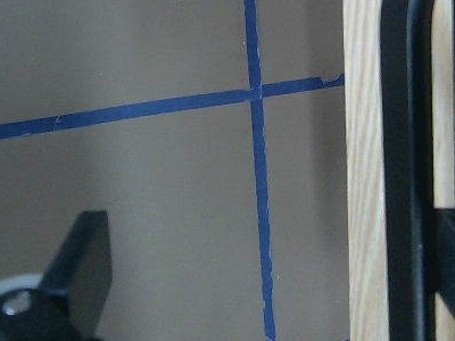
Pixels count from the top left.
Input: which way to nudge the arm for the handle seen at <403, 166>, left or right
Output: right
